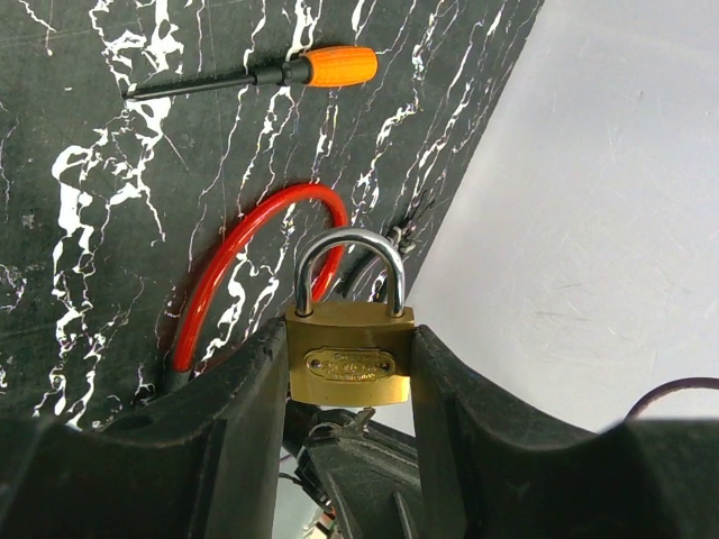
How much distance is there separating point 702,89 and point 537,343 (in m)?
0.37

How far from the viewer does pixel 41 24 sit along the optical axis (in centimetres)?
20.7

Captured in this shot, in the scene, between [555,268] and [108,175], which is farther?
[555,268]

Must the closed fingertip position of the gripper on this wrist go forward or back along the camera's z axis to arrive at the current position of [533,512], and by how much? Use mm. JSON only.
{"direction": "back", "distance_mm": 99}

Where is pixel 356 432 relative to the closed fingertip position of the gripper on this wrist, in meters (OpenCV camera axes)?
(0.002, 0.040, 0.025)

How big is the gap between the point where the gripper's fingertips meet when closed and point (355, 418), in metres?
0.05

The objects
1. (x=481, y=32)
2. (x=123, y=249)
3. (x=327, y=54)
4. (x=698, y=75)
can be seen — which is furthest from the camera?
(x=698, y=75)

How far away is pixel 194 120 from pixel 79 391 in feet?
0.65

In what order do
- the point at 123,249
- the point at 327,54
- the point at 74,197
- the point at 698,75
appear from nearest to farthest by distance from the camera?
the point at 74,197
the point at 123,249
the point at 327,54
the point at 698,75

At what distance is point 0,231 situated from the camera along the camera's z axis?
236 mm

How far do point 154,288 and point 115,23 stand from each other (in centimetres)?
16.9

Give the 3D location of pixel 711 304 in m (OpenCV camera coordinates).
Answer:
(0.421, 0.042, 0.576)

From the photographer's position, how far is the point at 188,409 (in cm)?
8.0

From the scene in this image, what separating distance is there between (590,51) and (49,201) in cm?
62.7

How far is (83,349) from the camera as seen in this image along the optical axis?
31.3cm

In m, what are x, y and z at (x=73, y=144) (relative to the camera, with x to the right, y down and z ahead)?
(-0.145, -0.063, 0.243)

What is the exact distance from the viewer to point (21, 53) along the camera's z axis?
0.21 metres

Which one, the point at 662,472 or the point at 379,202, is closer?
the point at 662,472

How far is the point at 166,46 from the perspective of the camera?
0.26m

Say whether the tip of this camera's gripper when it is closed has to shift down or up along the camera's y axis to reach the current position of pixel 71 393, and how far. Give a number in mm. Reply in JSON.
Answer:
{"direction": "down", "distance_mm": 65}

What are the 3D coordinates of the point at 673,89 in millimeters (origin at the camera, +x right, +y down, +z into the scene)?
(371, -213, 572)

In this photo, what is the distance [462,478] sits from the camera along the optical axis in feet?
0.22

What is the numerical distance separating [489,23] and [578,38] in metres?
0.17

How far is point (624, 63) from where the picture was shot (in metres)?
0.59

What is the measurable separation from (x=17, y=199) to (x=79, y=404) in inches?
6.48

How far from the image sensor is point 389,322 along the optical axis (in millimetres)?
141
